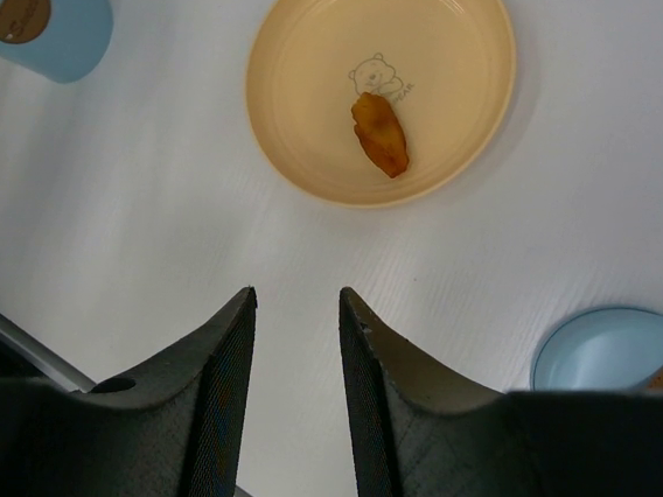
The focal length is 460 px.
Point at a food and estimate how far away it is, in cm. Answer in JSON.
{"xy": [379, 133], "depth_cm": 33.1}
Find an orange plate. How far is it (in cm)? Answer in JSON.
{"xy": [403, 23], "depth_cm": 34.5}
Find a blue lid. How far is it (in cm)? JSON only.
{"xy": [605, 349], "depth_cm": 28.2}
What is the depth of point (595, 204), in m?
0.303
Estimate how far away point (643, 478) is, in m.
0.030
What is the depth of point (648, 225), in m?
0.293
